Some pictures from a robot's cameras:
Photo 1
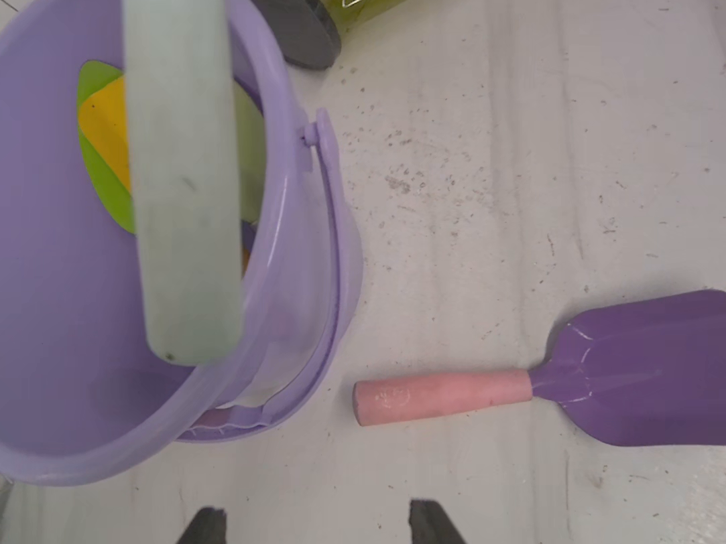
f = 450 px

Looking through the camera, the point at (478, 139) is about 30.8cm away.
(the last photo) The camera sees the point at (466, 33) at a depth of 32.0cm.
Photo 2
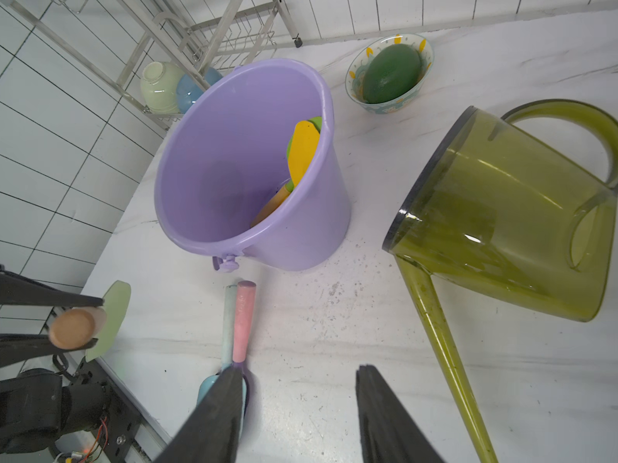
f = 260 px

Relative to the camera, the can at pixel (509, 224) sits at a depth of 22.2cm.
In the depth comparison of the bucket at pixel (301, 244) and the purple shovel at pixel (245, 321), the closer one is the bucket.
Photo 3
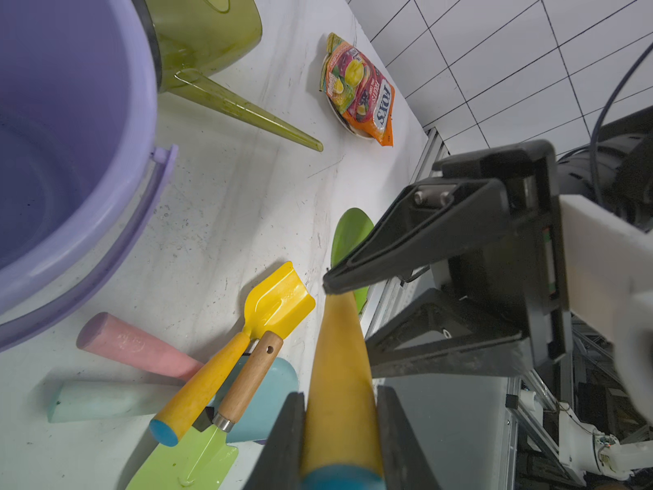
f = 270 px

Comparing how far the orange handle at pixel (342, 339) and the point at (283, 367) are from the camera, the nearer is the orange handle at pixel (342, 339).
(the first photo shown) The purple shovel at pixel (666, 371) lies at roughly 25.6cm from the camera.
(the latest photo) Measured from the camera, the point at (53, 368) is 21.2cm away.
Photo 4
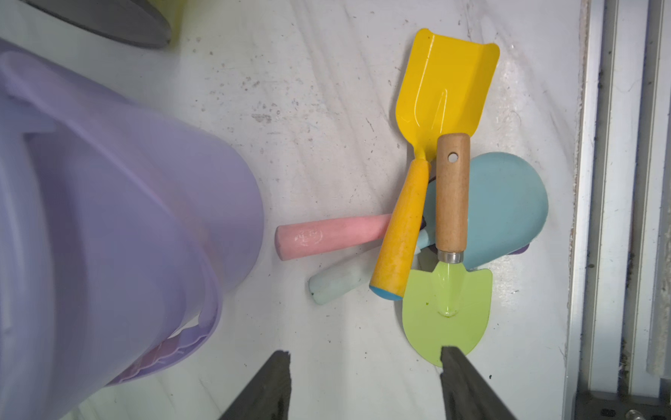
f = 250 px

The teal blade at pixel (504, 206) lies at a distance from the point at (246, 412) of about 19.4cm.
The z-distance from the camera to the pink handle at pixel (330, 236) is 19.0cm.
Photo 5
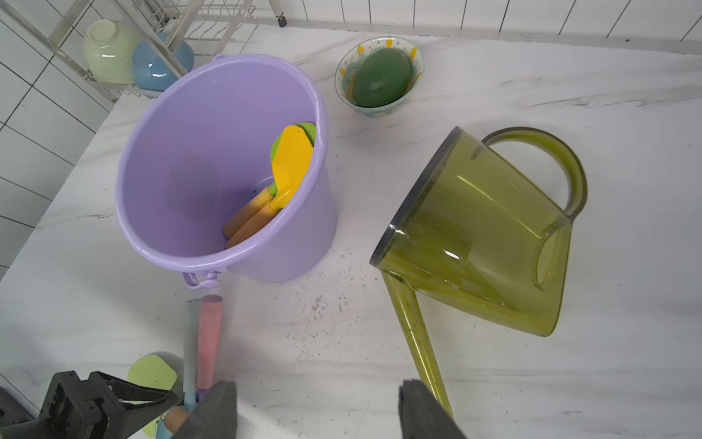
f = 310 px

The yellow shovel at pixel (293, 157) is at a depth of 31.2cm.
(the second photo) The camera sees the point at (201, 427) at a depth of 6.4cm.
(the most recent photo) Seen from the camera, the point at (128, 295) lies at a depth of 42.3cm.
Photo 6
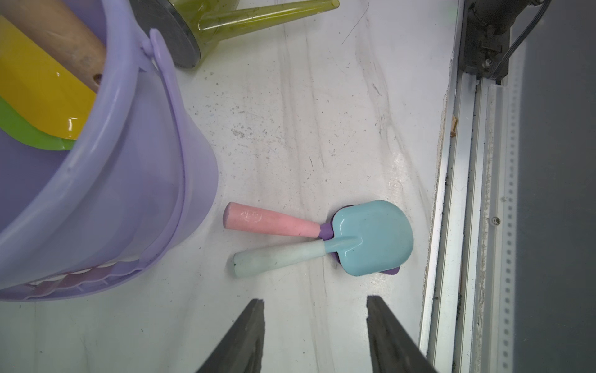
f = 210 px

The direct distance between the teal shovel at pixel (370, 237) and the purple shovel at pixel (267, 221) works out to 11.3cm.
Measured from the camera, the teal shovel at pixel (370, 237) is 23.1cm away.
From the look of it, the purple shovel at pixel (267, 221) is 20.8cm from the camera.
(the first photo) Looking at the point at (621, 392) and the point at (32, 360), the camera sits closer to the point at (32, 360).
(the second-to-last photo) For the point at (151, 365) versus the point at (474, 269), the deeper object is the point at (151, 365).
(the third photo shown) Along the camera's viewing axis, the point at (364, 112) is 45.7cm out.
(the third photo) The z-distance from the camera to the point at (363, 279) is 12.7cm.
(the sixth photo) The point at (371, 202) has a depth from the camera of 24.2cm.
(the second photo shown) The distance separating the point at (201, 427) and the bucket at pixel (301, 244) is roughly 21.6cm.
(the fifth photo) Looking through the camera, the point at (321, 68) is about 52.5cm away.
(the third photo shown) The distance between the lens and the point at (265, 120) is 28.0cm.
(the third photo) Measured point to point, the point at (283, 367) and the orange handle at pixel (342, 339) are 21.9cm apart.
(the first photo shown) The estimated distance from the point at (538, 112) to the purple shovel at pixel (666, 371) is 15.5cm.
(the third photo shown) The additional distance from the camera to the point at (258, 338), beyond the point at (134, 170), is 18.9cm.
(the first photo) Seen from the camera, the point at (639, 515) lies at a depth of 26.0cm.
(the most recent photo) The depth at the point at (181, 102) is 12.0cm.
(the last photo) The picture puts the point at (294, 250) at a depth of 22.9cm.
